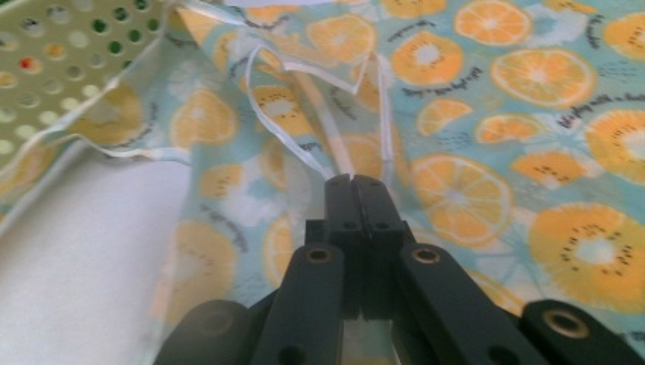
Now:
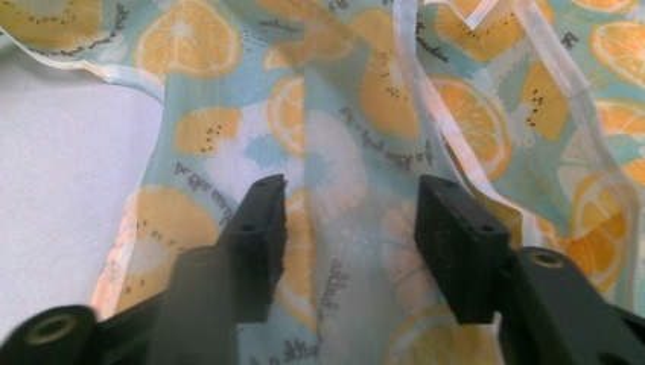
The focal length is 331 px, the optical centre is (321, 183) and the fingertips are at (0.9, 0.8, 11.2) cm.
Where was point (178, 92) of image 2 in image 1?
[200, 156]
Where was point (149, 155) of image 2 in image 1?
[183, 200]
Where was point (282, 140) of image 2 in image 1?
[271, 181]
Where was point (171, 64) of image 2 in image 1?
[193, 138]
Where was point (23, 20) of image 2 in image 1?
[92, 127]
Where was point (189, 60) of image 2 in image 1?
[204, 133]
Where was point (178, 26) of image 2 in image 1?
[195, 111]
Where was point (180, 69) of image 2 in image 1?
[199, 140]
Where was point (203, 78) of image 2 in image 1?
[214, 145]
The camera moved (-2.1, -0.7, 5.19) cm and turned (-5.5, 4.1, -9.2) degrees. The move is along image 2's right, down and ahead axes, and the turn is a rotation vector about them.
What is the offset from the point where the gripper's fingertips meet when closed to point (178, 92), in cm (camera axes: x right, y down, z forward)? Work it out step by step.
Same point in image 1: (200, 156)
Lens distortion: small
Without the rotation = (200, 156) rotated by (5.5, -4.1, 9.2) degrees = (179, 101)
Parallax in y = 101 − 92 = 9 px, too small to triangulate
Depth by eye ≈ 12.4 cm
Right of the camera = (x − centre x) × depth ÷ focal length = (178 − 321) × 12.4 ÷ 331 = -5.4 cm
Down from the camera = (y − centre y) × depth ÷ focal length = (92 − 183) × 12.4 ÷ 331 = -3.4 cm
Offset = (right, down, depth) − fingertips = (-5.4, -3.4, 12.4) − (0.9, 0.8, 11.2) = (-6.3, -4.2, 1.2) cm
Between the fingers? no
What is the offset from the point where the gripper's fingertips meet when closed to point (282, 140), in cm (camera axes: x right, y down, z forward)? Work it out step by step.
Same point in image 1: (271, 181)
Lens distortion: small
Without the rotation = (271, 181) rotated by (5.5, -4.1, 9.2) degrees = (250, 139)
Parallax in x = 250 − 282 = -32 px
Pixels from centre = 250 − 321 = -71 px
Depth = (focal length × move right − pixels from centre × move ahead) ÷ parallax = (331 × (-2.1) − (-71) × 5.19) ÷ (-32) = (-695.1 − (-368.49)) ÷ (-32) = -326.61 ÷ (-32) = 10.2 cm
Right of the camera = (x − centre x) × depth ÷ focal length = (282 − 321) × 10.2 ÷ 331 = -1.2 cm
Down from the camera = (y − centre y) × depth ÷ focal length = (140 − 183) × 10.2 ÷ 331 = -1.3 cm
Offset = (right, down, depth) − fingertips = (-1.2, -1.3, 10.2) − (0.9, 0.8, 11.2) = (-2.1, -2.1, -1.0) cm
Between the fingers? no
